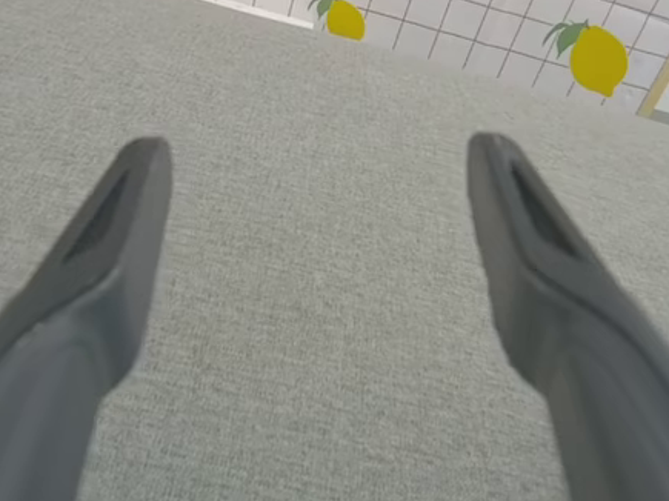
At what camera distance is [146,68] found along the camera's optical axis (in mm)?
354

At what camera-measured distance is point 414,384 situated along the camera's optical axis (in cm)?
25.6

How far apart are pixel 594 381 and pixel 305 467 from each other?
0.537 feet

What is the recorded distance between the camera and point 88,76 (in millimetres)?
337

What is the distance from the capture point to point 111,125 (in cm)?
31.3

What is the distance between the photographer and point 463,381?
0.862 ft

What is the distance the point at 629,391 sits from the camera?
72 millimetres

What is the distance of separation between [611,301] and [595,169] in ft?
1.11

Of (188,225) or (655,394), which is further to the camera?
(188,225)

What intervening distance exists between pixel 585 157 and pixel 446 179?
0.334ft

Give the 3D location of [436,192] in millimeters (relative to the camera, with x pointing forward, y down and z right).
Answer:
(337, -27, 45)

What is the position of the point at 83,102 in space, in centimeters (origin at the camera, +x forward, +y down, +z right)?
(32.0, -6.5, -11.1)

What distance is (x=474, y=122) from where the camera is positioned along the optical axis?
0.41 m

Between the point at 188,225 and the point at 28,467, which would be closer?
the point at 28,467

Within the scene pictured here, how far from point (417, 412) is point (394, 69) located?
238 millimetres

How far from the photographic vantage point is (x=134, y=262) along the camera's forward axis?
86 mm

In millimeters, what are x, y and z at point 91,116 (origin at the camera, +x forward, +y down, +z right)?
(313, -58, -104)

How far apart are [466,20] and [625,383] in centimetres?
93.7

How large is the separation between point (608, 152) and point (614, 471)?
1.256 feet

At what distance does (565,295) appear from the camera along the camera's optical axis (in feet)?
0.27
